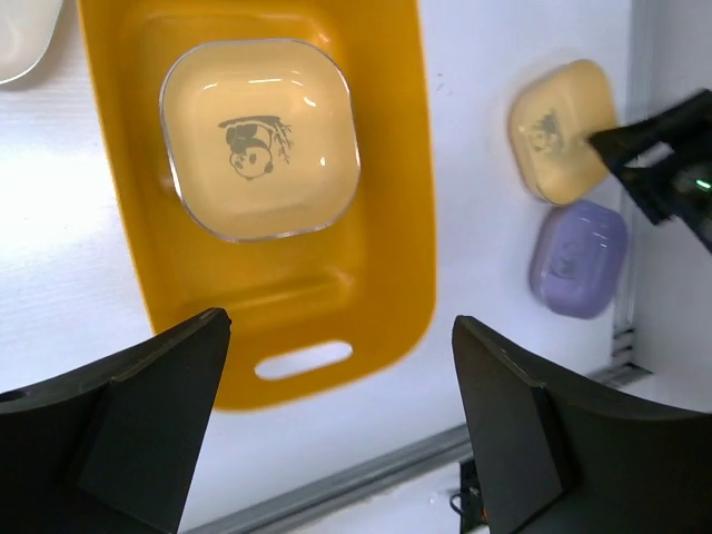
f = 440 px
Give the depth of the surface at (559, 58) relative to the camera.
Approximately 503 millimeters.
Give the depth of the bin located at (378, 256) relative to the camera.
Approximately 409 millimeters.
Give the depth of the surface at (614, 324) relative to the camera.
Approximately 661 millimeters.
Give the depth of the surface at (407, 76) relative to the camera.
Approximately 320 millimeters.
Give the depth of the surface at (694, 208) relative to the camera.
Approximately 377 millimeters.
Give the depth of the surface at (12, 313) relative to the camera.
Approximately 328 millimeters.
